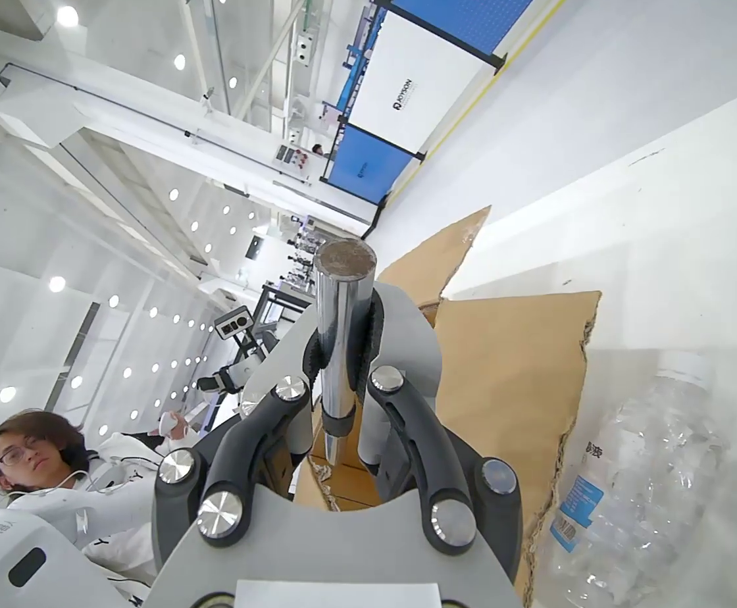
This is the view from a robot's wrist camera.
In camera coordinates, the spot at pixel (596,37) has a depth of one hundred forty-six centimetres.
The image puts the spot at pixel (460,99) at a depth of three hundred fifteen centimetres.
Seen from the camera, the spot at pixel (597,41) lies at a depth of one hundred forty-five centimetres.
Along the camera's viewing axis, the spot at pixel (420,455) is seven centimetres out.
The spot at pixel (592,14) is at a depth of one hundred fifty-five centimetres.
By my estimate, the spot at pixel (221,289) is five hundred ninety-nine centimetres from the camera.
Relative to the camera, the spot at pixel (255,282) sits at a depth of five hundred eighty-three centimetres.
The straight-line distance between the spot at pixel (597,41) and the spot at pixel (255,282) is five hundred fifty-eight centimetres.
